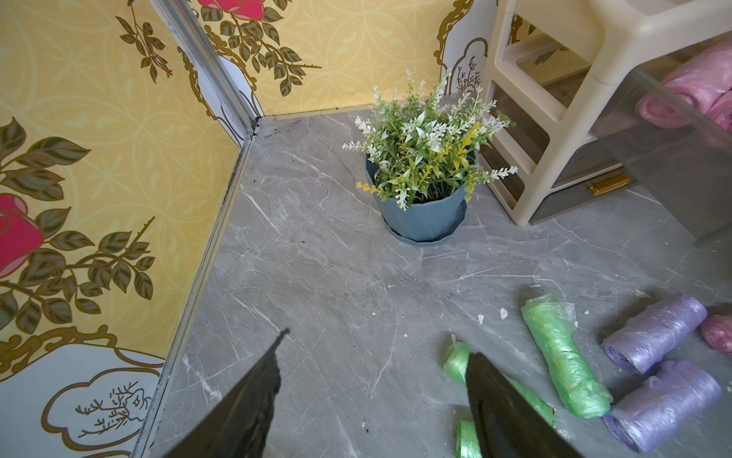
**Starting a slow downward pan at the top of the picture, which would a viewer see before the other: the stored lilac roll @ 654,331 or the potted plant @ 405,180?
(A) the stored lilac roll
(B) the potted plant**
B

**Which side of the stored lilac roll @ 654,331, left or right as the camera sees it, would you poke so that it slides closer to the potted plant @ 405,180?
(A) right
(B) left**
A

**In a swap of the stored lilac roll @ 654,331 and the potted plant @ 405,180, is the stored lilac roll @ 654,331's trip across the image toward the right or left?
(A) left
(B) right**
A

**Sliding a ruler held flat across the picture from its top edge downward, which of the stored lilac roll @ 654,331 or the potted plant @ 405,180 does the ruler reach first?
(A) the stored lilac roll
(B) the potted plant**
B

